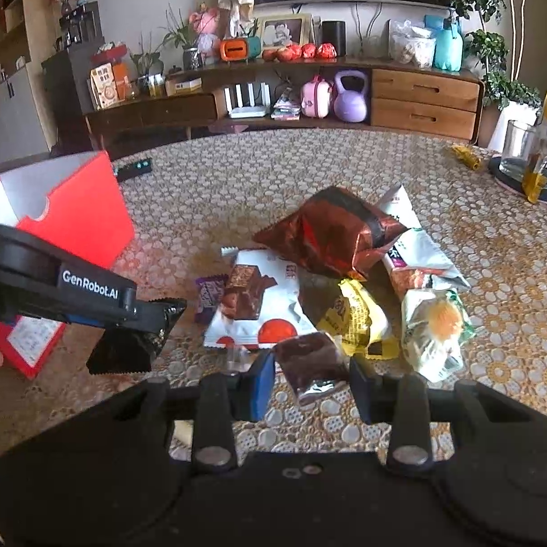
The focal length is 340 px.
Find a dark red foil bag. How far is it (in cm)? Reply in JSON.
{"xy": [336, 236], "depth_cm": 22.2}
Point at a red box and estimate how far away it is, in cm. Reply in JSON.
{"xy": [67, 201], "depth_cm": 23.7}
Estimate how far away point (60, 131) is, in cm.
196.6
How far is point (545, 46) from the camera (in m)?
1.023
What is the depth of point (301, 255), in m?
0.247
